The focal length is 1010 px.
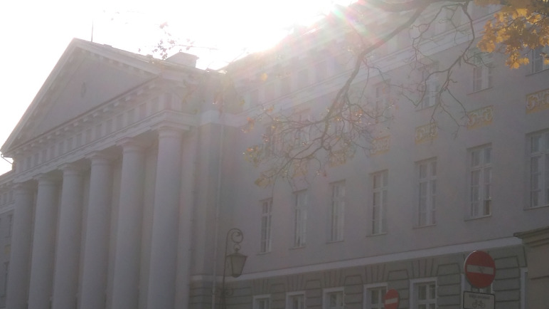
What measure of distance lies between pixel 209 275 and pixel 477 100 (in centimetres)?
1753

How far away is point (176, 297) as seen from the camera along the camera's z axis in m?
47.3

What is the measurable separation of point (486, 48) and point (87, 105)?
44.0 m

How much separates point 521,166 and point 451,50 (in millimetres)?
5208

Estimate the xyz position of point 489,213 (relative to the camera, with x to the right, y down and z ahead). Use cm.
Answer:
(711, 197, 3347)

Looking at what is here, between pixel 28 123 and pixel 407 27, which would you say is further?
pixel 28 123

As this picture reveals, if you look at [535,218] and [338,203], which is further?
[338,203]

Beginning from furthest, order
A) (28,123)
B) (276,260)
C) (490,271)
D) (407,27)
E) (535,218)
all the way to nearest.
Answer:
(28,123) → (276,260) → (535,218) → (407,27) → (490,271)

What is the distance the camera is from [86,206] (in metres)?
57.2

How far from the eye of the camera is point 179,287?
1869 inches

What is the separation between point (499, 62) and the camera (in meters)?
33.7

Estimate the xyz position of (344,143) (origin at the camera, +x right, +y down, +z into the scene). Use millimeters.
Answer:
(1054, -158, 15314)

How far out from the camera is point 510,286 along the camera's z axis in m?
31.4

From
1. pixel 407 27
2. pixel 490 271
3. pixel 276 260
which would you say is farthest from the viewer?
pixel 276 260

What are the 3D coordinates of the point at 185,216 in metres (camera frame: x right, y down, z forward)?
(-4.20, 2.93, 47.90)

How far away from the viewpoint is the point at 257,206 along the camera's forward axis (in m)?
46.1

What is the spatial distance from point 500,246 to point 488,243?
702 mm

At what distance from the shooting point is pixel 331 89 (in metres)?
40.7

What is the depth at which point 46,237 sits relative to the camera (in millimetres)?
58470

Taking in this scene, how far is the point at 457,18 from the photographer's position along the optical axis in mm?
34399

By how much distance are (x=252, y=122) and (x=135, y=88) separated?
33090mm

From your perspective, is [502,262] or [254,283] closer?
[502,262]

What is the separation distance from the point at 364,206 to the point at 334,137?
2424 cm
